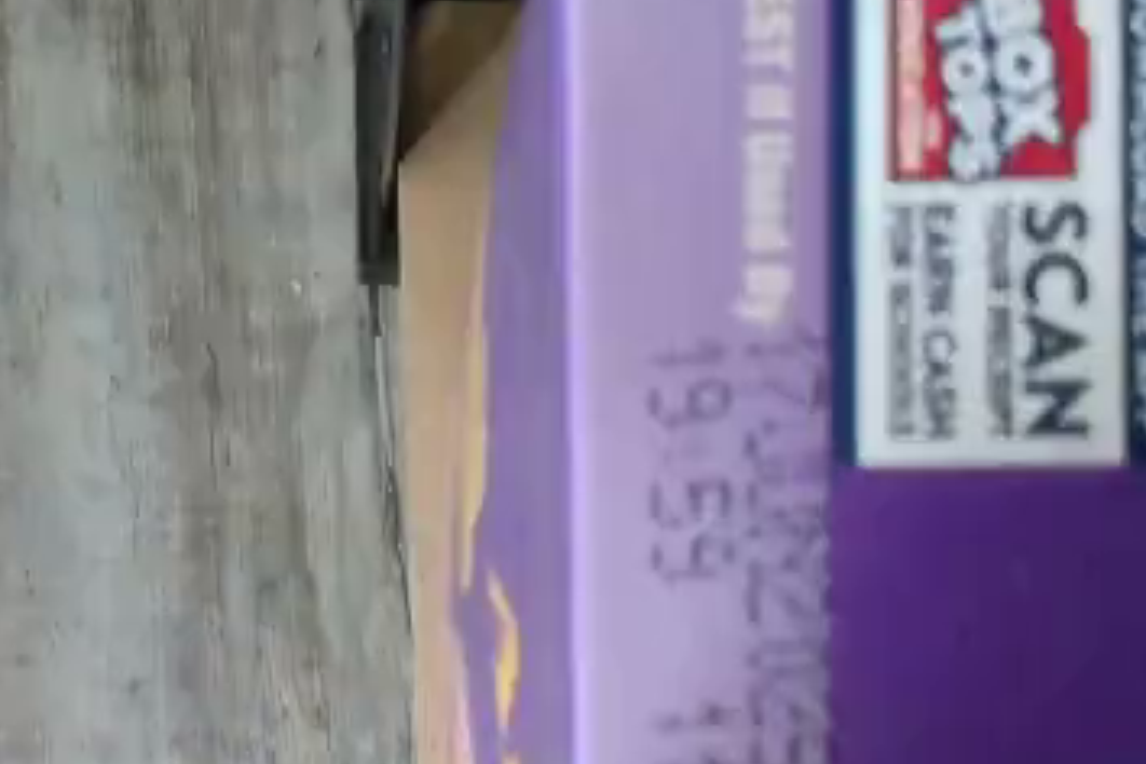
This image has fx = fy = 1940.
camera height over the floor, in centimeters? 36.8 cm.
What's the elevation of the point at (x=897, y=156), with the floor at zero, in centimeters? 27.4 cm.
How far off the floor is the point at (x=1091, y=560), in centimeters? 27.4 cm.
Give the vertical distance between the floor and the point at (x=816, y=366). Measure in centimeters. 27.3 cm.
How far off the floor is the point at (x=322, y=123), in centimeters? 0.0 cm.
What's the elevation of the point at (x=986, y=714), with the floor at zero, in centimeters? 27.3 cm.
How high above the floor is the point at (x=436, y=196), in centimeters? 7.4 cm.
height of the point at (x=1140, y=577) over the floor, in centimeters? 27.5 cm.
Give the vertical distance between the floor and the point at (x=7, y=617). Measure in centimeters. 0.0 cm.
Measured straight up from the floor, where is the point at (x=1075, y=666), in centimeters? 27.4 cm.
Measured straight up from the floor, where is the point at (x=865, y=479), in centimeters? 27.3 cm.
